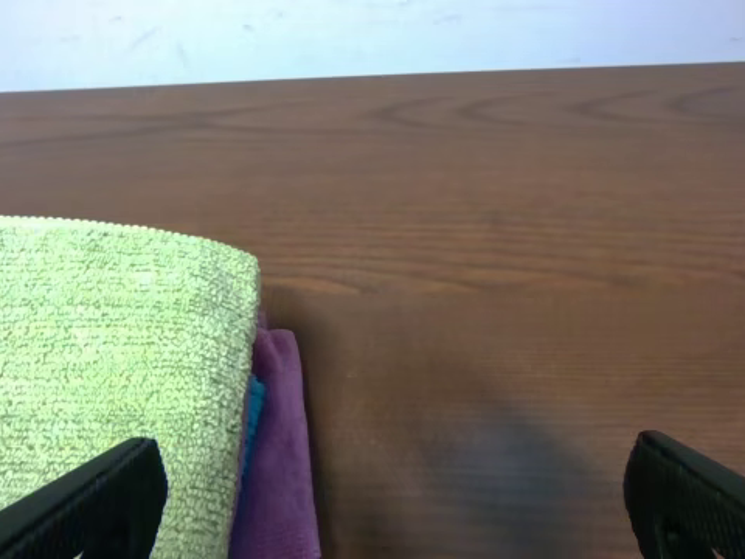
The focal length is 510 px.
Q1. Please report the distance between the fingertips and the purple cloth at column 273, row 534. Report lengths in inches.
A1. 5.1 in.

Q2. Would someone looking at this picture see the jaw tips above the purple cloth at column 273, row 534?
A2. Yes.

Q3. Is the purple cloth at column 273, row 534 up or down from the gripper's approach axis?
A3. Down.

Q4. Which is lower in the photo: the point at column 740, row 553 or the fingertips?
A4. The point at column 740, row 553.

